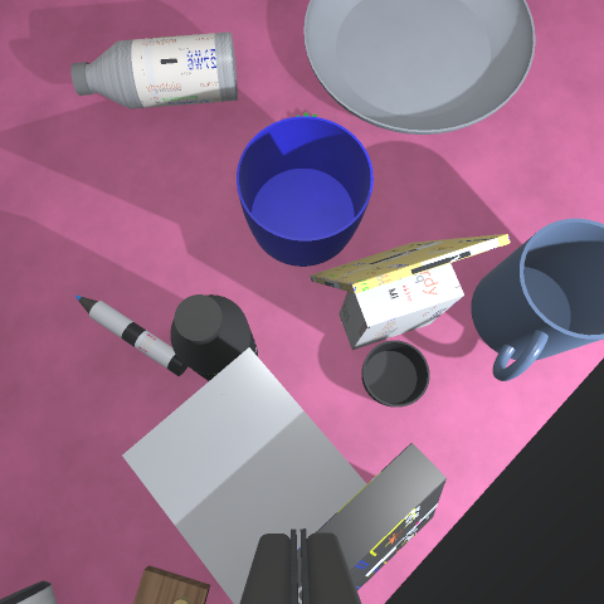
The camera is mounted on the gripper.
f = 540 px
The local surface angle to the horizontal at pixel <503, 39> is 26 degrees.
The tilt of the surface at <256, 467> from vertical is 90 degrees.
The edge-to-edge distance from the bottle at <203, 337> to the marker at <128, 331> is 0.5cm.
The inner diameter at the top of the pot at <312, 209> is 10.9cm.
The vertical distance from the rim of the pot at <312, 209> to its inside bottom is 7.8cm.
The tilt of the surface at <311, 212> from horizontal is 0 degrees.
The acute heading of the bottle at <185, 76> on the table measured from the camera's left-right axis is 5 degrees.
